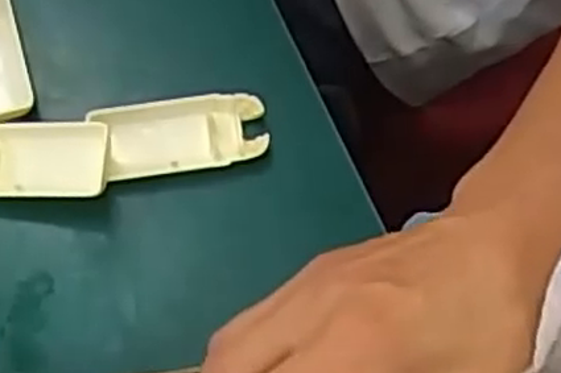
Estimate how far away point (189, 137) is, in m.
0.55
